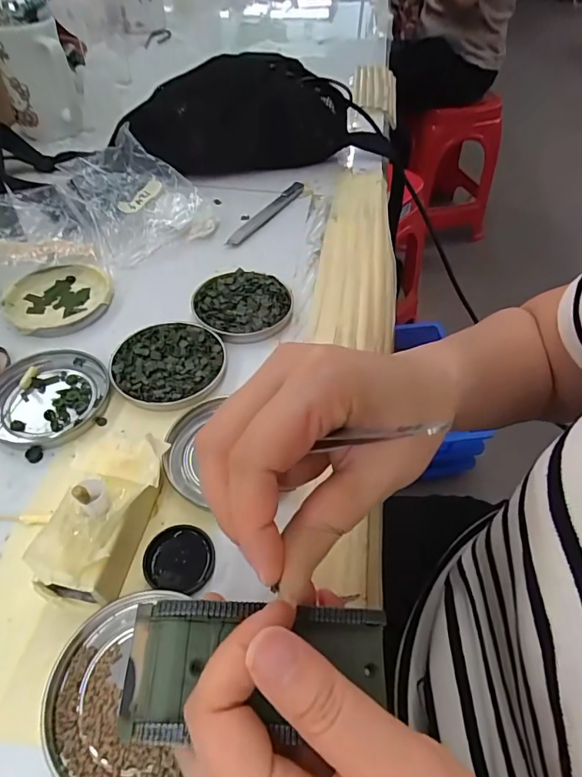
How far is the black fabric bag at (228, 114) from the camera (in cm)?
53.3
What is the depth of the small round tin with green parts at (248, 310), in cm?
37.0
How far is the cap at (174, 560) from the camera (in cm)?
24.6
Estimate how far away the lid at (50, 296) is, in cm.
37.5
